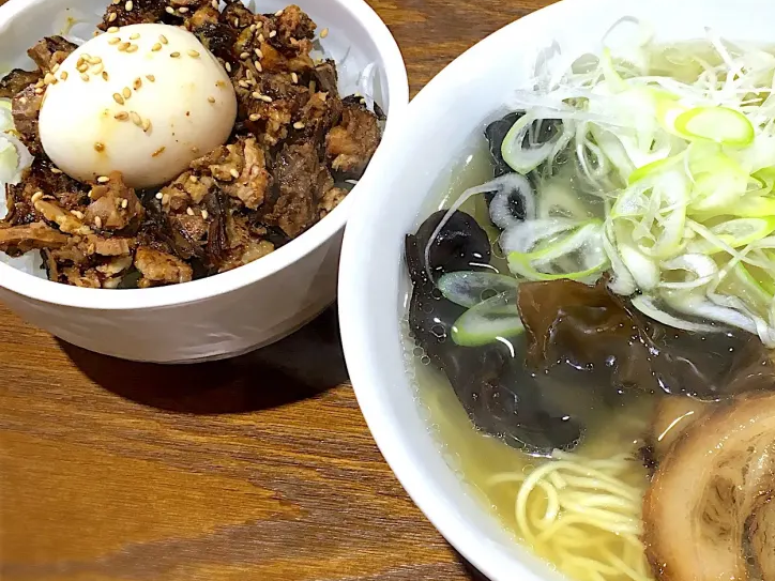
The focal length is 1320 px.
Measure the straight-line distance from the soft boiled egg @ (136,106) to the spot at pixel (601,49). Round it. roughly 14 centimeters
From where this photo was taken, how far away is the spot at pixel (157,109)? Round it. 36 centimeters, roughly.
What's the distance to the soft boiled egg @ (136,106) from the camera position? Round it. I'd say 36 centimeters.
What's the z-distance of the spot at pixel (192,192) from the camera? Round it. Depth: 36 centimeters.
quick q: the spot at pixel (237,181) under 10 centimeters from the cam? no
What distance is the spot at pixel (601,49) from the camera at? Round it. Approximately 40 centimeters.
